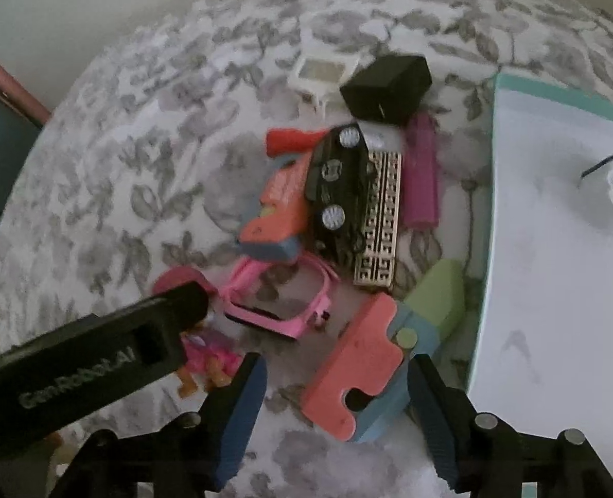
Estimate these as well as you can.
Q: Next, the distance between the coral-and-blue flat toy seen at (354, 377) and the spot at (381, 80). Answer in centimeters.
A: 17
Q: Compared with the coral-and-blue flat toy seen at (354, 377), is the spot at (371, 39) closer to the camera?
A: no
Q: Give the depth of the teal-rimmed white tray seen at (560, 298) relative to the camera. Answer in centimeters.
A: 13
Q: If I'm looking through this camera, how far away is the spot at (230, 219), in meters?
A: 0.21
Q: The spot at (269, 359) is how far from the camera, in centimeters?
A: 17
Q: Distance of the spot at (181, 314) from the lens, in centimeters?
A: 12
